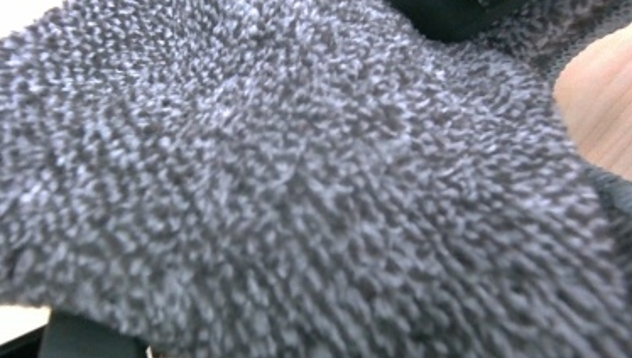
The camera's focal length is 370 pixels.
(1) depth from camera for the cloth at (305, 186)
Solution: 0.052 meters.
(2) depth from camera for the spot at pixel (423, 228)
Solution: 0.051 meters.
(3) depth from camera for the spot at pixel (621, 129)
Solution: 0.126 meters.
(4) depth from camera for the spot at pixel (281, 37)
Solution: 0.064 meters.
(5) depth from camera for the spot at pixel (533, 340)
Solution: 0.043 meters.
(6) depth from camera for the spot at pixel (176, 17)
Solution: 0.070 meters.
